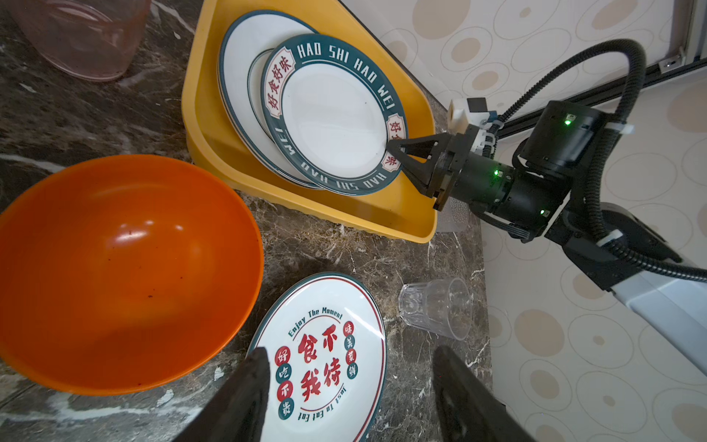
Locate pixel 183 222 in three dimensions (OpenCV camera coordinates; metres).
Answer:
(-0.117, 0.001, 0.175)

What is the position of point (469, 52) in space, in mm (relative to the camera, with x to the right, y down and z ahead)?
(265, -352, 550)

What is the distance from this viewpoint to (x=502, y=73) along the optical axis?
1.958 ft

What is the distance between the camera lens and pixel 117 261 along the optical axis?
0.508 feet

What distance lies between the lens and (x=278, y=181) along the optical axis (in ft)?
0.94

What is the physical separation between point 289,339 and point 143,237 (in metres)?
0.17

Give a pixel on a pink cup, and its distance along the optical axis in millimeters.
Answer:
(84, 34), 148 millimeters

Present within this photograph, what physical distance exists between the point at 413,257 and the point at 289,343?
27.4 centimetres

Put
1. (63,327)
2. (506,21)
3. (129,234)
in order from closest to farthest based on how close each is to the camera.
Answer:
(63,327) < (129,234) < (506,21)

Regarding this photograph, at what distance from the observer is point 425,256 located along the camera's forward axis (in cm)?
49.2

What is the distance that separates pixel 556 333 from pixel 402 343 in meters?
0.47

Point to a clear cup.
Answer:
[435,308]

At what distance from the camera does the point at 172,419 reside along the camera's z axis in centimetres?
20.2

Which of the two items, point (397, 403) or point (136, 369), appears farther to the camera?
point (397, 403)

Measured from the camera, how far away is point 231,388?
73 millimetres

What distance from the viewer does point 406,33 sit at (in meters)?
0.52

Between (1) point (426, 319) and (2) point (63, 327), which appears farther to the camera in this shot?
(1) point (426, 319)

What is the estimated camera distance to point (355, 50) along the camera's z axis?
33.2 cm

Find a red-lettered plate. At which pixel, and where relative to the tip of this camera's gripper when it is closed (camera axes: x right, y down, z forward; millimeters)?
(329, 318), offset (-26, 61, 215)

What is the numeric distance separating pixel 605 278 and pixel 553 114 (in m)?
0.16

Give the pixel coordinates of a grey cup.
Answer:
[455,218]
